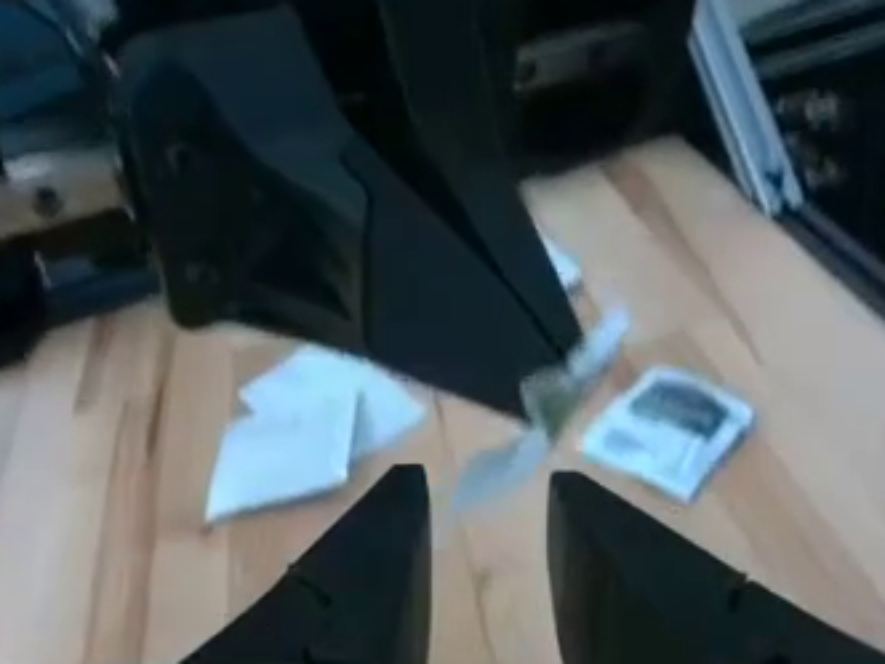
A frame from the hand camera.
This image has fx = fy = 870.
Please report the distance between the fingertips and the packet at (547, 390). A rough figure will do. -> ~2 centimetres
